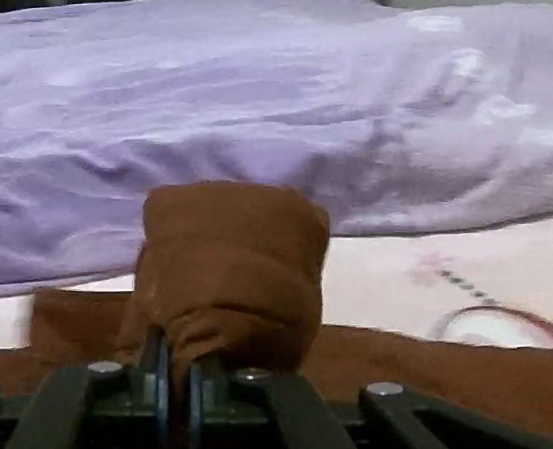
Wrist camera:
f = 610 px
Q1. What distance is the rumpled purple duvet seen at column 50, row 135 from the camera at in cm?
A1. approximately 57 centimeters

Q2. Find a large brown garment. Give the pixel, then the depth in cm.
A2. column 539, row 395, 33 centimeters

